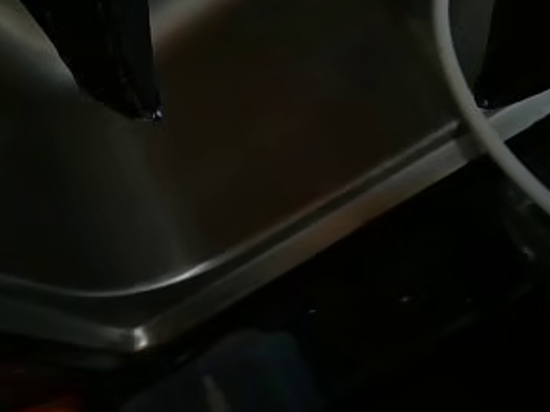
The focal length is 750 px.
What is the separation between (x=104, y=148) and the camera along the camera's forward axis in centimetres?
48.7

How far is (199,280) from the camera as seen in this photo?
1.619 feet

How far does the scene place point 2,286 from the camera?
0.383 m

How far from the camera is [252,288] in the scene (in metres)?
0.506

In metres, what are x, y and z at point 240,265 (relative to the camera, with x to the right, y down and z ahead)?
(-0.022, 0.040, 0.499)

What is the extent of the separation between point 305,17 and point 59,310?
0.825 ft

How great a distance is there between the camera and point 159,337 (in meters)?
0.513

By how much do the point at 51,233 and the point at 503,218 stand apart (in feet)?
0.957

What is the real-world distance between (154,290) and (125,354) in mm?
59

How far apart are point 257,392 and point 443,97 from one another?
9.10 inches

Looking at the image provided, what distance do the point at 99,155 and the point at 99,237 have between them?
0.059m

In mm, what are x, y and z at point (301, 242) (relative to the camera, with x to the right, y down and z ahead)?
(17, 24, 492)

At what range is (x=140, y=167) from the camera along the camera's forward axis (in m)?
0.491

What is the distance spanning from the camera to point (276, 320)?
0.541 m

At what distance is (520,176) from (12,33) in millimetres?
326

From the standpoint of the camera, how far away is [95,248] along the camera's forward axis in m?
0.450

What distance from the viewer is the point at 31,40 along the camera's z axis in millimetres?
479

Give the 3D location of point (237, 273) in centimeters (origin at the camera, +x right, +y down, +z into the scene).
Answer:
(-2.5, 4.5, 50.0)
